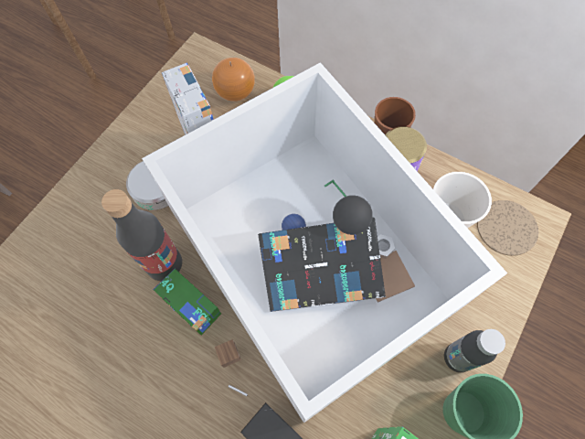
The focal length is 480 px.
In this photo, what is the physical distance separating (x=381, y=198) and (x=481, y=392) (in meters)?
0.315

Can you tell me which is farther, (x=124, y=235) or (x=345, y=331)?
(x=345, y=331)

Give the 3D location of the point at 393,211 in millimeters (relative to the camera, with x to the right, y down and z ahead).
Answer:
(158, -12, 755)

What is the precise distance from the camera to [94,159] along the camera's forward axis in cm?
86.5

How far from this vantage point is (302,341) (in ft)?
2.389

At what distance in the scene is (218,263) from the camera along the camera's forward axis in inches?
23.77

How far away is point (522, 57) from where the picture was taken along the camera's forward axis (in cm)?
100.0

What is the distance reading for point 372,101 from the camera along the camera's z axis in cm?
137.6

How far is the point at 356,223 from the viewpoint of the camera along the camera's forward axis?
0.664 metres

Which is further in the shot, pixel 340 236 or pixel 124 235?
pixel 340 236

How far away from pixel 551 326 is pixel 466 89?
0.912 metres

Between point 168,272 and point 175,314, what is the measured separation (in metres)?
0.066

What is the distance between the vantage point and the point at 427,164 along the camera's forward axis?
85.4cm

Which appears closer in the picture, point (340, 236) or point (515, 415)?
point (515, 415)

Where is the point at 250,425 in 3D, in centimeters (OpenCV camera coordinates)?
(-5.4, 26.8, 62.9)

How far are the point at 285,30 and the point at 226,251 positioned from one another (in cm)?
79.5

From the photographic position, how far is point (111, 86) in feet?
6.615
